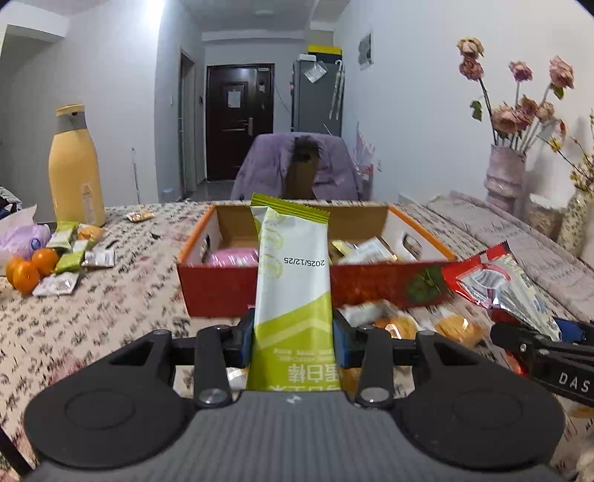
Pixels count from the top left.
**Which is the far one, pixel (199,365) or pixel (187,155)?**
Pixel (187,155)

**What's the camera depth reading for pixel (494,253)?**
About 0.21 meters

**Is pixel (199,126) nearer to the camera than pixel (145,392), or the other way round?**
Pixel (145,392)

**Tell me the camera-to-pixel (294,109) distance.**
About 2.88 meters

